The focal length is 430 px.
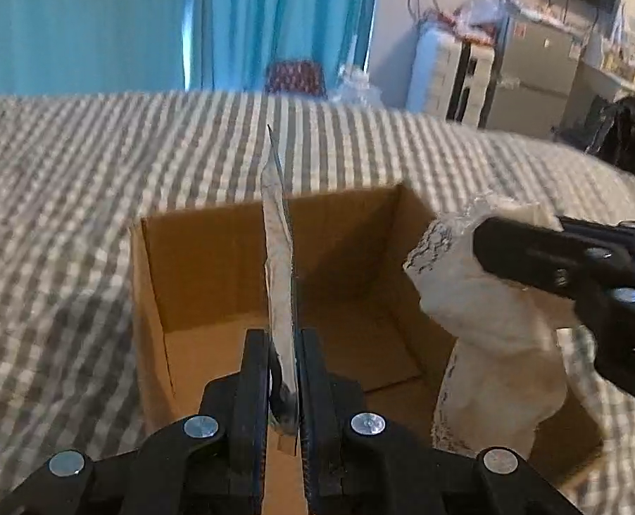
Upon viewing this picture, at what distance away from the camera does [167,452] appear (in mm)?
63

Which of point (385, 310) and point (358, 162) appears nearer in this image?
point (385, 310)

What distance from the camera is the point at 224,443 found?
69 millimetres

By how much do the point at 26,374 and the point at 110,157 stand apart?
0.902 ft

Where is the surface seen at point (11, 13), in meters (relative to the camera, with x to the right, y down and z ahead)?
(-0.650, -0.522, 0.648)

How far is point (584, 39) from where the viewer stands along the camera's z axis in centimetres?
170.3

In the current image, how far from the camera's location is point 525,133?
175.2cm

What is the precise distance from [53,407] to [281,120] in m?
0.405

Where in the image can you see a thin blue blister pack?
(278, 271)

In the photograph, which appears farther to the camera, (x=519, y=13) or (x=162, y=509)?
(x=519, y=13)

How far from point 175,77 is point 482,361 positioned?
6.775 feet

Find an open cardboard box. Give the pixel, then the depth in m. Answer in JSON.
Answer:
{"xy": [217, 307], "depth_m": 0.298}

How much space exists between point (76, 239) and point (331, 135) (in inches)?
11.87

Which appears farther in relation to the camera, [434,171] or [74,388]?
[434,171]

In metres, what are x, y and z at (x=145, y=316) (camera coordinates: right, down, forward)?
(-0.083, 0.030, 0.198)

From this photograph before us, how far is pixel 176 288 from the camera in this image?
0.273 m

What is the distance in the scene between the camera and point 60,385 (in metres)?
0.236

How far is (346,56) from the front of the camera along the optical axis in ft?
6.694

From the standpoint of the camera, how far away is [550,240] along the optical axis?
9.6 centimetres
